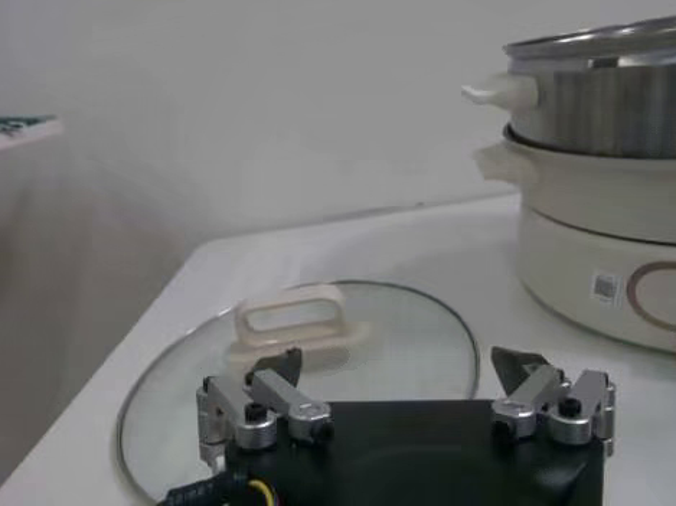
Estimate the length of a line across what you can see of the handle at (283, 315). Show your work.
Physical size: about 8.2 cm
Edges: (236, 322), (341, 308)
Apparent size = sqrt((341 - 236)^2 + (322 - 308)^2) = 106 px
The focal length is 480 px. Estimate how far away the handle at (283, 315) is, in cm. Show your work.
Depth = focal length * physical size / apparent size = 480 * 8.2 / 106 = 37.1 cm
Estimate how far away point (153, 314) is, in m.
0.524
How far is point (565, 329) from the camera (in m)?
0.389
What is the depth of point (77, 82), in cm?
64.1
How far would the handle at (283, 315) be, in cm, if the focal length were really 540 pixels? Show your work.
Depth = focal length * physical size / apparent size = 540 * 8.2 / 106 = 41.8 cm
